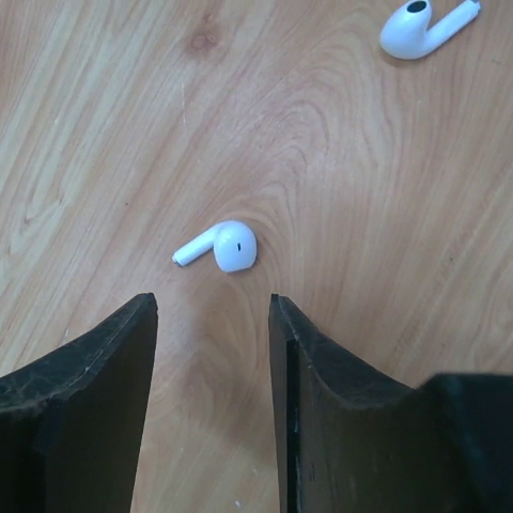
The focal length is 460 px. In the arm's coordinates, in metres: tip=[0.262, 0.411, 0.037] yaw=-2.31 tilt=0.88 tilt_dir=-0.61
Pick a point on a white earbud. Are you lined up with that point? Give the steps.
White earbud: at (228, 237)
Where the gripper would land if lowered straight down: (219, 301)
Error right in the picture ≈ 0.005 m
Error up in the picture ≈ 0.022 m
Picture right, in the arm's axes = (cos(yaw), sin(yaw)) = (cos(-2.31), sin(-2.31)) = (-0.674, -0.739)
Picture up, in the arm's axes = (-sin(yaw), cos(yaw)) = (0.739, -0.674)
Move = error right × picture right + error up × picture up = 0.005 × (-0.674, -0.739) + 0.022 × (0.739, -0.674) = (0.013, -0.019) m
New position = tip + move = (0.262, 0.411) + (0.013, -0.019) = (0.275, 0.392) m
Distance to move = √(0.013² + (-0.019)²) = 0.023 m
Lined up (within 0.02 m)? 0.023 ≥ 0.02, so no
